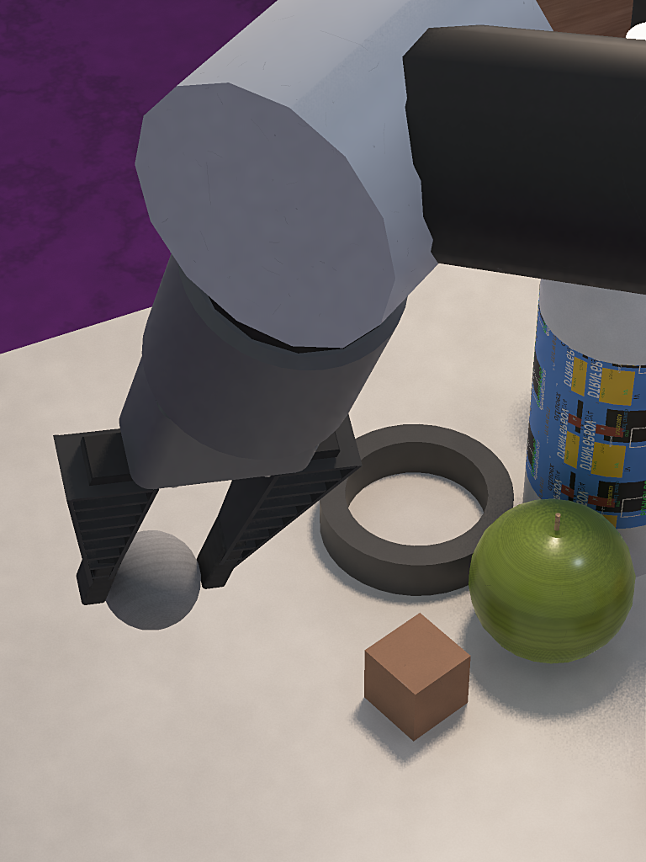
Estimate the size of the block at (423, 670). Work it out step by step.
Actual size ≈ 5.4 cm
Edges: (374, 706), (459, 645)
Size in pixels = √((459 − 374)² + (706 − 645)²) = 105 px
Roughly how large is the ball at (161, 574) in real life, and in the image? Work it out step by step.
Actual size ≈ 3.8 cm
Edges: (139, 628), (177, 538)
Size in pixels = √((177 − 139)² + (628 − 538)²) = 98 px
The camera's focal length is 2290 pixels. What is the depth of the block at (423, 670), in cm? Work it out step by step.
Depth = focal length × actual size / size in pixels = 2290 × 5.4 / 105 = 117.8 cm
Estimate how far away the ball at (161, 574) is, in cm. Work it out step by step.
Depth = focal length × actual size / size in pixels = 2290 × 3.8 / 98 = 88.8 cm
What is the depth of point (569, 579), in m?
1.113
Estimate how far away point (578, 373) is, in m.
1.111
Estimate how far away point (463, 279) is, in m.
1.375
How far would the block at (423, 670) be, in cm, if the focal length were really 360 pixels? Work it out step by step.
Depth = focal length × actual size / size in pixels = 360 × 5.4 / 105 = 18.5 cm
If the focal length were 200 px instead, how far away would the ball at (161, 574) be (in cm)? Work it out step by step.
Depth = focal length × actual size / size in pixels = 200 × 3.8 / 98 = 7.8 cm
